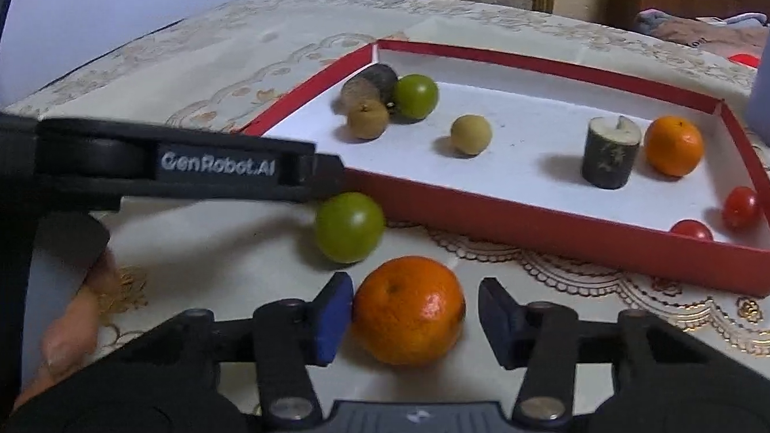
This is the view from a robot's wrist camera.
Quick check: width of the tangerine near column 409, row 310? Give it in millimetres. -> 34
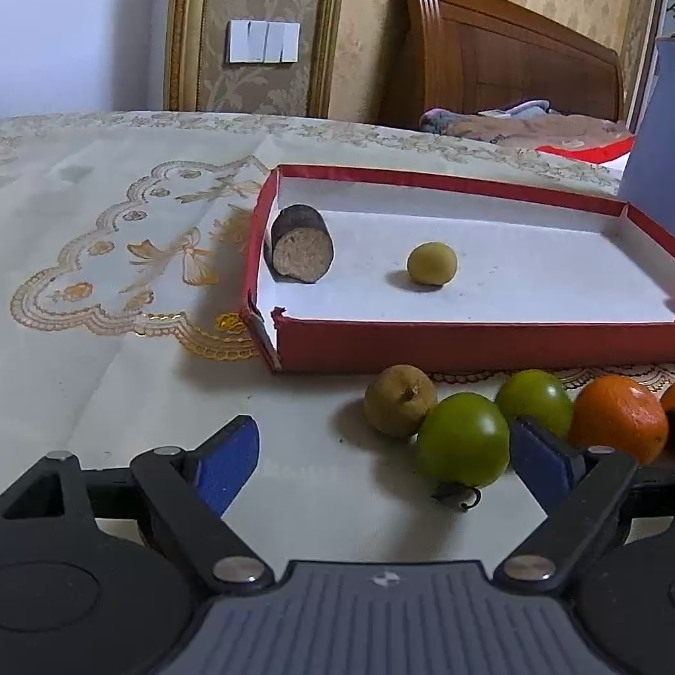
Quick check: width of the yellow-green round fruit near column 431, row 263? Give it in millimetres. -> 31
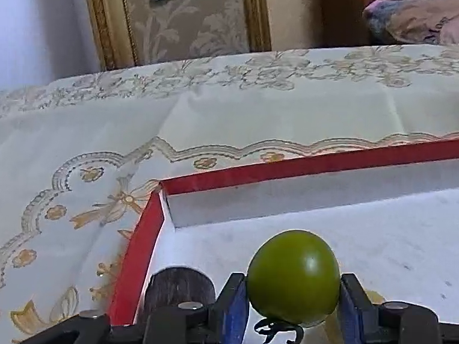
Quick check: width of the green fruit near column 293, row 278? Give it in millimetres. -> 32
